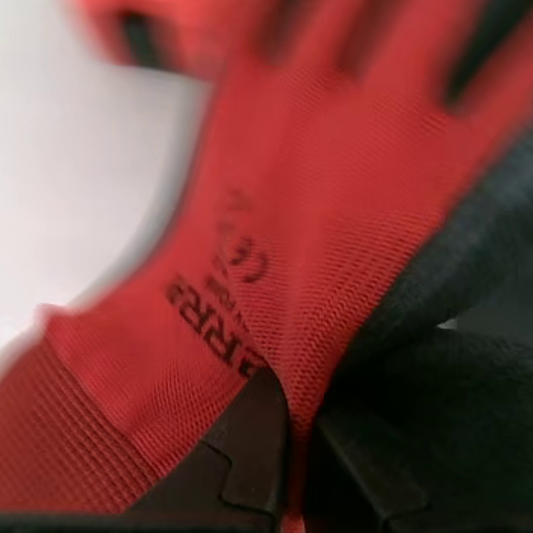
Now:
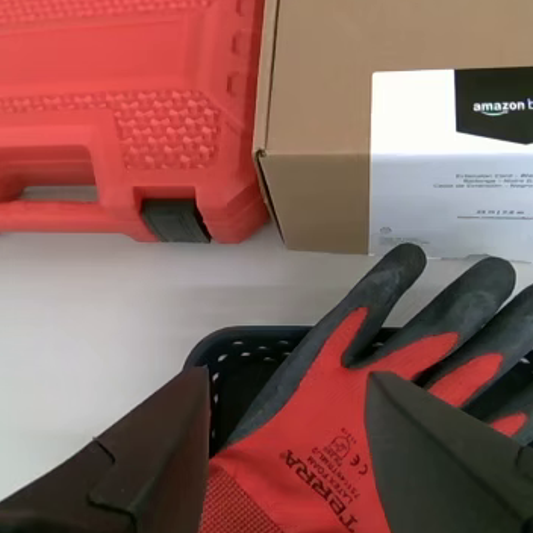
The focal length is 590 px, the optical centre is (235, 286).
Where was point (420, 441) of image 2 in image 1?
on the gripper
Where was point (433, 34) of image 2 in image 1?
out of view
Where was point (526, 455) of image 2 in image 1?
on the gripper
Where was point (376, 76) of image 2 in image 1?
out of view
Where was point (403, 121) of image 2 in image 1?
out of view
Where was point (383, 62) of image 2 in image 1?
out of view
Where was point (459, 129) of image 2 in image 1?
out of view
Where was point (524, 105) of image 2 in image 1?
out of view
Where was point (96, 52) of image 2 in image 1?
out of view
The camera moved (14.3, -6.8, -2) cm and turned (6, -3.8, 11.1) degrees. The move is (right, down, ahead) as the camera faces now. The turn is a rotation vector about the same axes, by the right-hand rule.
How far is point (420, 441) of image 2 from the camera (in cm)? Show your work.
In image 1: it moves with the camera, so can't triangulate
Depth ≈ 8.0 cm
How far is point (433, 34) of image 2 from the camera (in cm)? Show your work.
In image 1: out of view, so can't triangulate
Depth ≈ 25.5 cm
